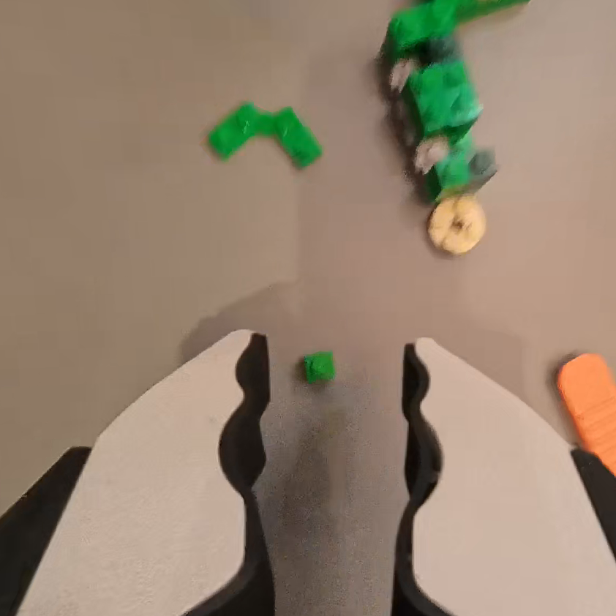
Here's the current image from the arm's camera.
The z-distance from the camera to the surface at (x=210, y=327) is 6.9 inches.
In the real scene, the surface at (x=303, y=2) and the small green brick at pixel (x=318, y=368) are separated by 4.2 inches, point to point.
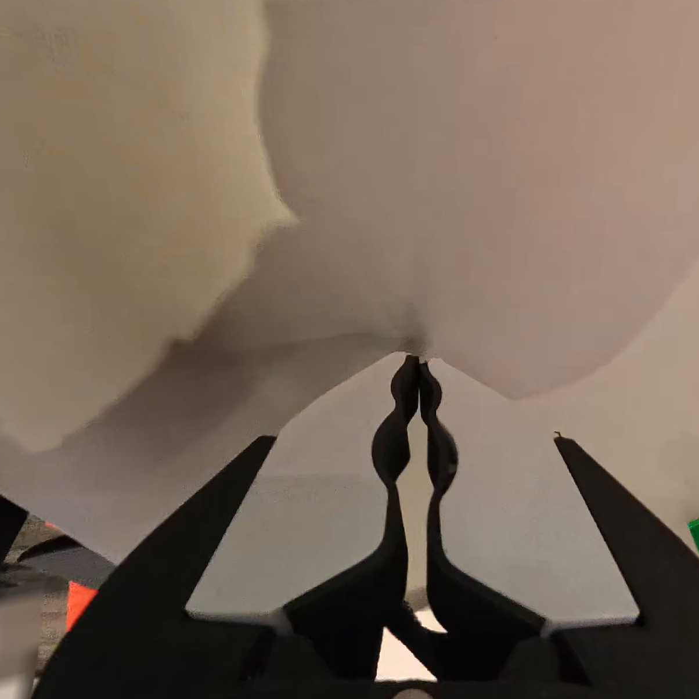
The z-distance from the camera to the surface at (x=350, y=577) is 2.6 inches.
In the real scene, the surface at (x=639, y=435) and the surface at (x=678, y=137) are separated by 4.5 inches, point to point.
